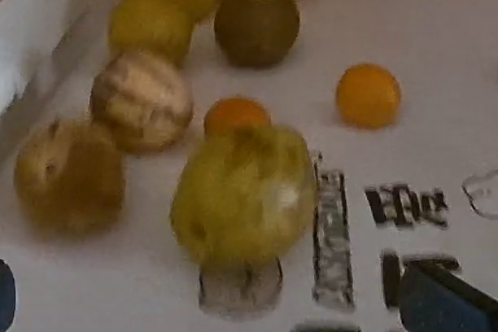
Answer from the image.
Q1. In normalised coordinates running from -1 at the left edge to +1 at the right edge, is the small yellow-green fruit at (68, 177)'s horizontal coordinate negative or positive?
A1. negative

Q2. Suppose the image is rotated 180 degrees. Which of the striped melon-like fruit at (141, 96) or the small yellow-green fruit at (68, 177) would end up nearer the bottom edge?
A2. the striped melon-like fruit

